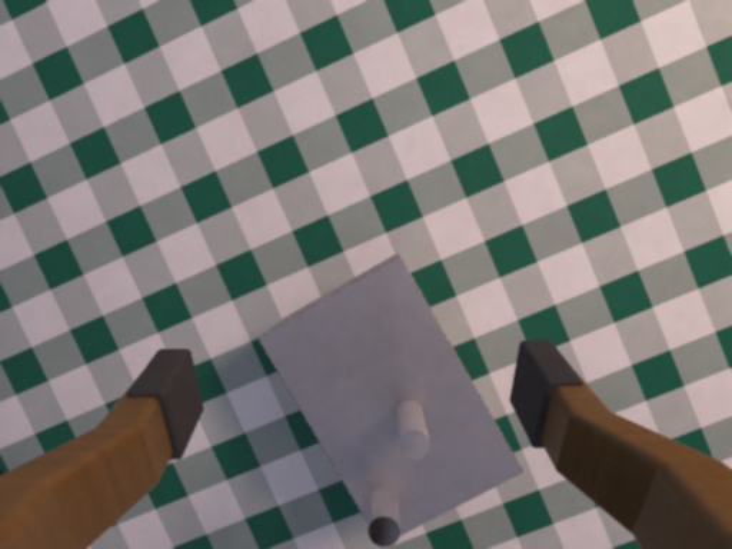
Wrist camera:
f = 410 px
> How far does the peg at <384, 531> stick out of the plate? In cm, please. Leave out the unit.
2.1
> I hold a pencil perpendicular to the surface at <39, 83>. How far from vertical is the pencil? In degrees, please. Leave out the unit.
0
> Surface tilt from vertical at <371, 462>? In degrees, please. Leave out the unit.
90
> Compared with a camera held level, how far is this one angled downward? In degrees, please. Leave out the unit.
85
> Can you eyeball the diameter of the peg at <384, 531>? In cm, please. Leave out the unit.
1.4
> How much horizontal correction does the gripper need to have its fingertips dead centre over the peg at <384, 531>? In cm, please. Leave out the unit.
8.8
